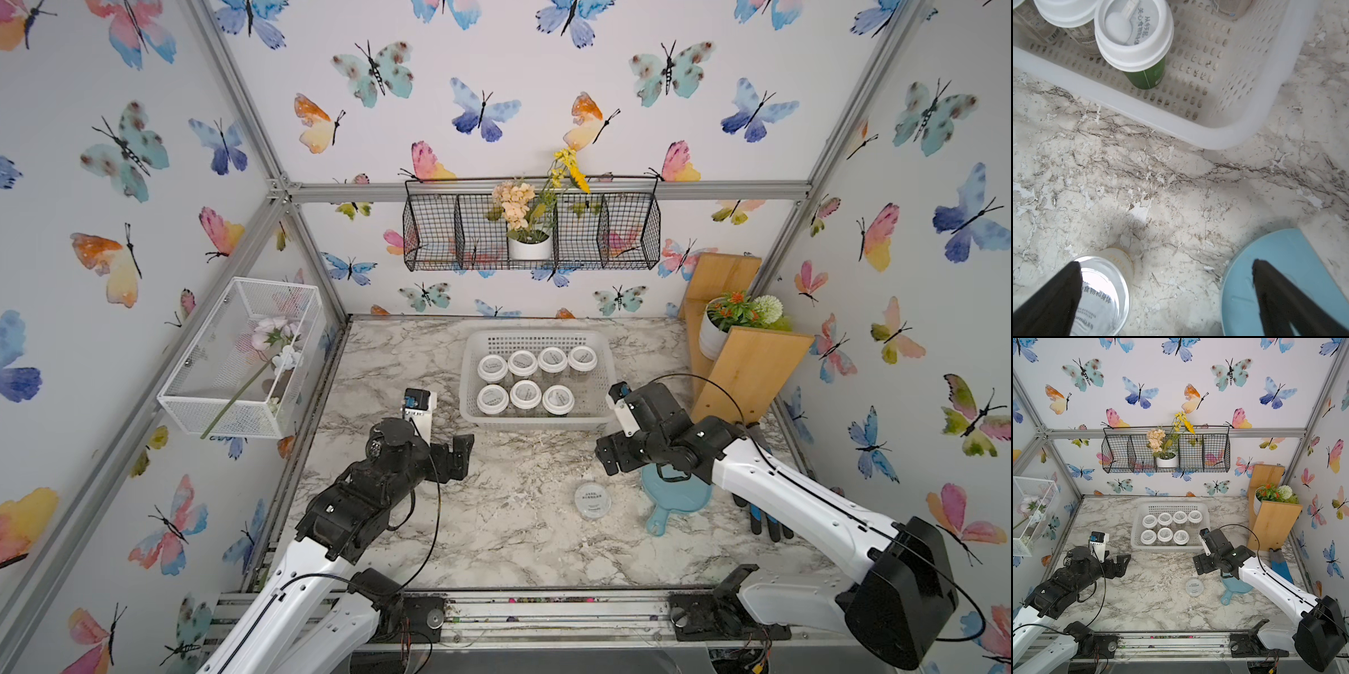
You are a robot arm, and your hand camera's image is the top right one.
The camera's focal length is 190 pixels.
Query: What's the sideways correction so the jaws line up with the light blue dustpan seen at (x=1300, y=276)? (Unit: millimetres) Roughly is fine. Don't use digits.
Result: Right one hundred fifty millimetres
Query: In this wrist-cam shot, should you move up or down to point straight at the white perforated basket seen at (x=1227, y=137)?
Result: Up
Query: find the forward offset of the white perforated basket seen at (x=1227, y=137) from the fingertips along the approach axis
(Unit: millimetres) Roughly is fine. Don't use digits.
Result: Fifty-nine millimetres
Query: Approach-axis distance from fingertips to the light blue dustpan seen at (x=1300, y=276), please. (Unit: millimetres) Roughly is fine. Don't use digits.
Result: Seventy-four millimetres
